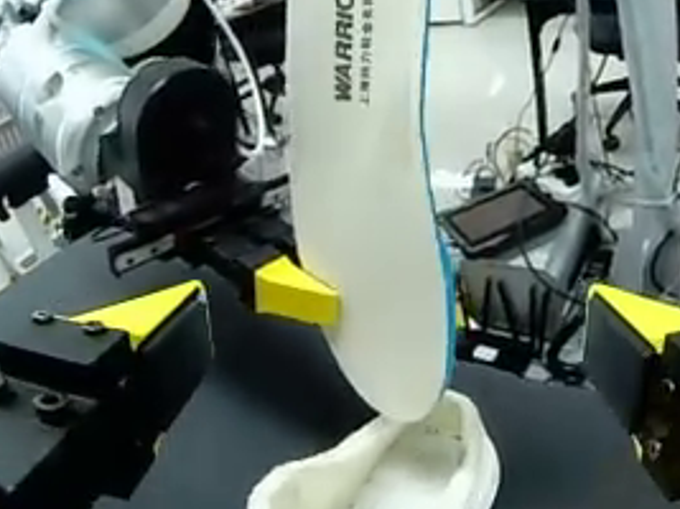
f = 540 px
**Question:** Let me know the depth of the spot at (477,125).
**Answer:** 2.378 m.

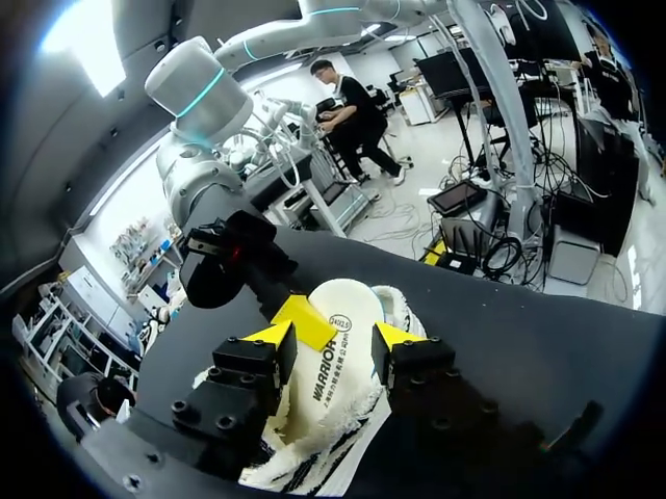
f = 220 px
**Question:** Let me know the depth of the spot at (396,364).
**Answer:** 0.075 m.

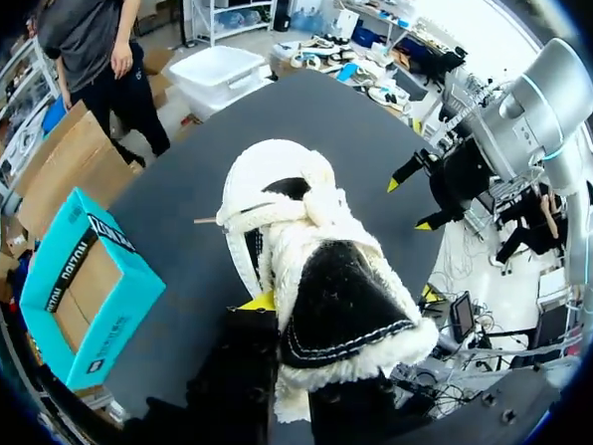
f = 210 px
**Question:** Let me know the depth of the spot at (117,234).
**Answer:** 0.290 m.

